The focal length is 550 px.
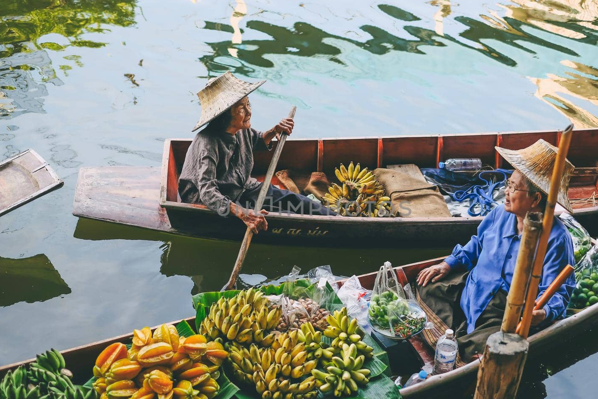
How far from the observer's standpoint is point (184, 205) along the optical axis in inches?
193

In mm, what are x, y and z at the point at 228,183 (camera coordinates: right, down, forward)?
(-640, -144, 4996)

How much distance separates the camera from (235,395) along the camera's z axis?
3.36 metres

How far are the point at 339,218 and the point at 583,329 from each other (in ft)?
7.09

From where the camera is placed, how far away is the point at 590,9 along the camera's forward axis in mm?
11644

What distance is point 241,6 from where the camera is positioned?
1109 centimetres

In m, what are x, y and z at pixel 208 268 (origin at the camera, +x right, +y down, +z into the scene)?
(-0.91, 0.69, 5.50)

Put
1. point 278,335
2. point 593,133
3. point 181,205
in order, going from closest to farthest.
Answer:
point 278,335
point 181,205
point 593,133

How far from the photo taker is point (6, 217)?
6.01 metres

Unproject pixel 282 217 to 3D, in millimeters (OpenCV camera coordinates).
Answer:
(-151, 167, 4961)

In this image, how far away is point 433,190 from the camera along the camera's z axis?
5.80 m

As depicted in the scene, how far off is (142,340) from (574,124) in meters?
7.38

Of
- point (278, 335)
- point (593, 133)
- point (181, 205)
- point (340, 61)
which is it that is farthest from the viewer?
point (340, 61)

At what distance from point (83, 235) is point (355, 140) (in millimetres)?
3070

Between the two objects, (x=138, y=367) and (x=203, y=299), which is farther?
(x=203, y=299)

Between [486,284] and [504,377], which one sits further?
[486,284]

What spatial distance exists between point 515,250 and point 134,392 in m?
2.57

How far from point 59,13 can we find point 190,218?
24.6ft

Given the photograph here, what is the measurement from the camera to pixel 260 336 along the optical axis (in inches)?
135

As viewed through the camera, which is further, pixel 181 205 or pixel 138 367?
pixel 181 205

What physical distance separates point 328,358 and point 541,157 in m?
1.88

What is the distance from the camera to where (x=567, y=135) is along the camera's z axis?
242 centimetres

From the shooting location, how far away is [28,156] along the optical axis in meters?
5.50
